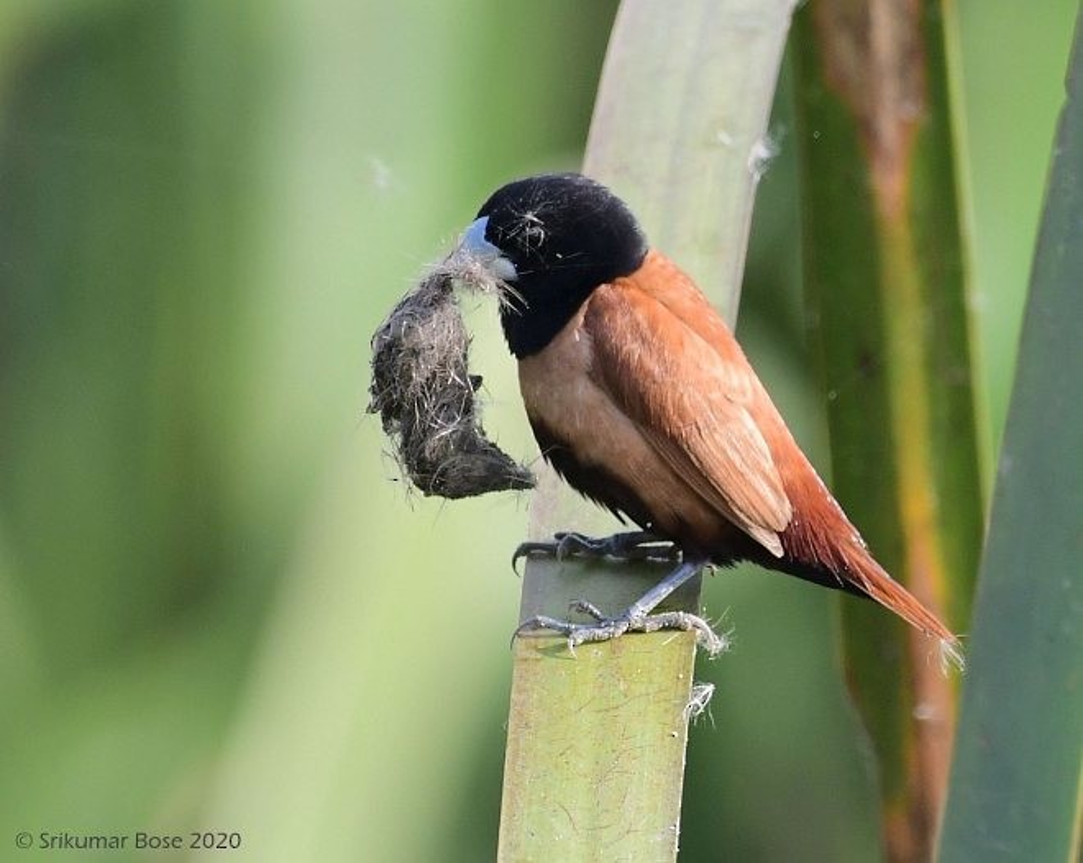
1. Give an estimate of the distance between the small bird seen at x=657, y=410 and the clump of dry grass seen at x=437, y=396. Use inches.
Around 2in.
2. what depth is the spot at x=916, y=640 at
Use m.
Around 0.34m.
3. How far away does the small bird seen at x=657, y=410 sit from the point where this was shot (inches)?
Around 14in.
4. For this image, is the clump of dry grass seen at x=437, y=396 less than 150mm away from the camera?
No.
